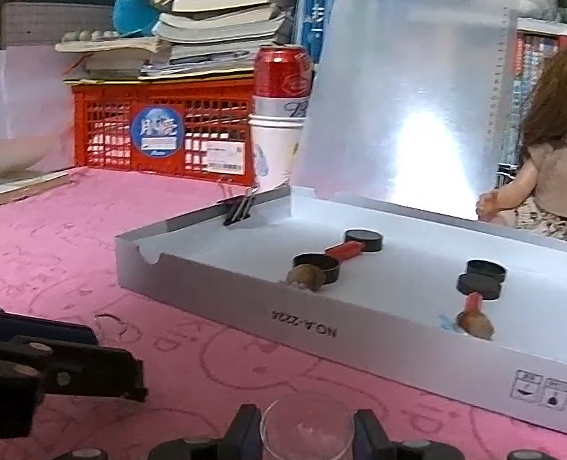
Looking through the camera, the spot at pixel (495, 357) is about 0.210 m away.
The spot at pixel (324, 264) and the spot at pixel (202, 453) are 0.288 m apart.
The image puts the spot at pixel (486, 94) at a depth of 0.536 m.
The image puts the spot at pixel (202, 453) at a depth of 0.091 m.
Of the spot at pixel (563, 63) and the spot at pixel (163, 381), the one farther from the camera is the spot at pixel (563, 63).
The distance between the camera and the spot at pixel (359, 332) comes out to 0.246 m.
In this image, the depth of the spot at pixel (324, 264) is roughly 0.375 m.
